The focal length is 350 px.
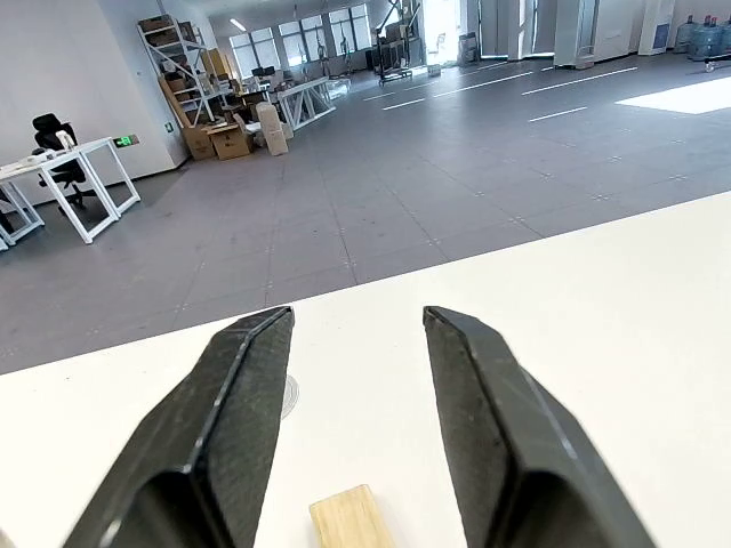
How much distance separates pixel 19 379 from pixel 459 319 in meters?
0.495

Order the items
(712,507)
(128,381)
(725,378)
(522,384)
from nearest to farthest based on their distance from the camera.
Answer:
(522,384), (712,507), (725,378), (128,381)

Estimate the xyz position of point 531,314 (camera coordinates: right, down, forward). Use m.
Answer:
(0.148, 0.016, 0.303)

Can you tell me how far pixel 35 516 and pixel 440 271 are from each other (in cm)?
39.3

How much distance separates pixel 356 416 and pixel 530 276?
0.726 ft

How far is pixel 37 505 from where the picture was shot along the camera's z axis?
0.802 feet

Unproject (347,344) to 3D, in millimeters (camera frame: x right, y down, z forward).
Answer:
(-13, 45, 317)

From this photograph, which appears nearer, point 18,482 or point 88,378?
point 18,482

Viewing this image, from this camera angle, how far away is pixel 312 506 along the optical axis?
0.198 meters

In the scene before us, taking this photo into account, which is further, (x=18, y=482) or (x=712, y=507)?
(x=18, y=482)

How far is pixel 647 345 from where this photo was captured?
25.6cm

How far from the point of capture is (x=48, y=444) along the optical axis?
0.289 metres

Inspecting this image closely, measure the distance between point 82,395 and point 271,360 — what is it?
0.360m

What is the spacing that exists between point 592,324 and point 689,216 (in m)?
0.221

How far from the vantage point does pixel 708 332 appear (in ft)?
0.831

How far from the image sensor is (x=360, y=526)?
184mm

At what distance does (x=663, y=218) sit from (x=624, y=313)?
180 millimetres

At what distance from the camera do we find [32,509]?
0.794 ft

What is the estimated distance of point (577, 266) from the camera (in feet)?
1.122

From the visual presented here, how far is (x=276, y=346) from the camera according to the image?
0.083 meters

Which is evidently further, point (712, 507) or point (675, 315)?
point (675, 315)

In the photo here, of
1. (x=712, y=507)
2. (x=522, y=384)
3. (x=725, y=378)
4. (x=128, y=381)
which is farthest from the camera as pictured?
(x=128, y=381)

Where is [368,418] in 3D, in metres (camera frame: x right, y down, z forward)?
(0.005, 0.090, 0.253)
